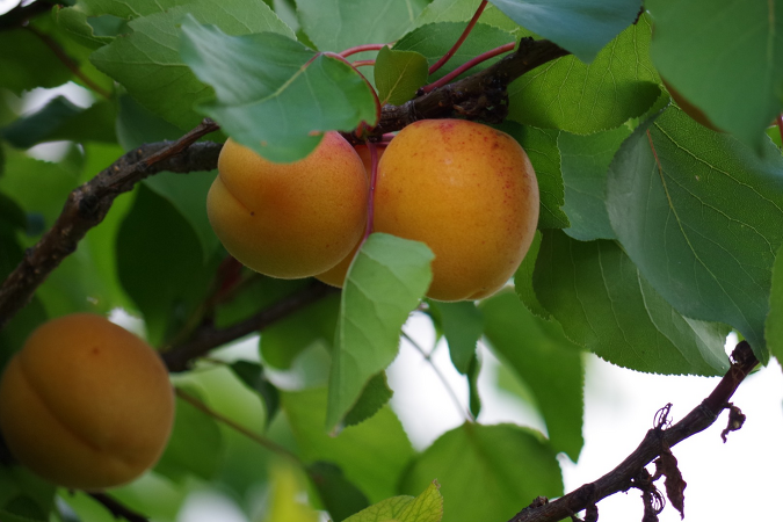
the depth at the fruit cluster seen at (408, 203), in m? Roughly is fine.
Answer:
approximately 0.31 m
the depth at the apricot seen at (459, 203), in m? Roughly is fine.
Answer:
approximately 0.31 m
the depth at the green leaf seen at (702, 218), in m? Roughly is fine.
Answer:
approximately 0.35 m
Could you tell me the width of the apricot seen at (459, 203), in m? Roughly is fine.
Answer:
approximately 0.05 m
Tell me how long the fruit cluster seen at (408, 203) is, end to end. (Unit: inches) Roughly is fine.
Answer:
approximately 3 in
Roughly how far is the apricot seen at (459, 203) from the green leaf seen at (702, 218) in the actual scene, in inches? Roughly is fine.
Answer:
approximately 3 in
